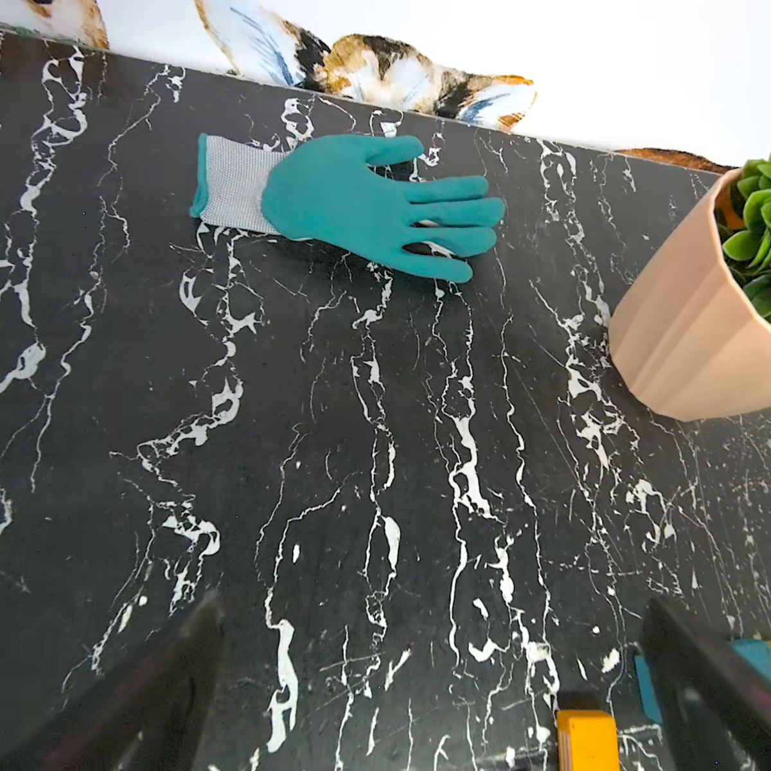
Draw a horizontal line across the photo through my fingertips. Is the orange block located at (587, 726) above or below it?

In the photo, the orange block located at (587, 726) is below the fingertips.

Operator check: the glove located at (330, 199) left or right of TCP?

Left, I think.

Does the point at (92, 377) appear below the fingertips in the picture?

No.

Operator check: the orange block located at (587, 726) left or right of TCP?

Right, I think.

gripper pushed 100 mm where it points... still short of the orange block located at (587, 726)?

No.

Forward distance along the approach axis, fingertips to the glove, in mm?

258 mm from the fingertips.

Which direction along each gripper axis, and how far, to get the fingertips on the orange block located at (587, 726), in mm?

You'd move 80 mm right, 172 mm down and 64 mm forward.

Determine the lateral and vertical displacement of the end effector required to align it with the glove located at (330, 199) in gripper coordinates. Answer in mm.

To line the gripper up with the glove located at (330, 199) in its own frame, it should move 75 mm left and 56 mm up.

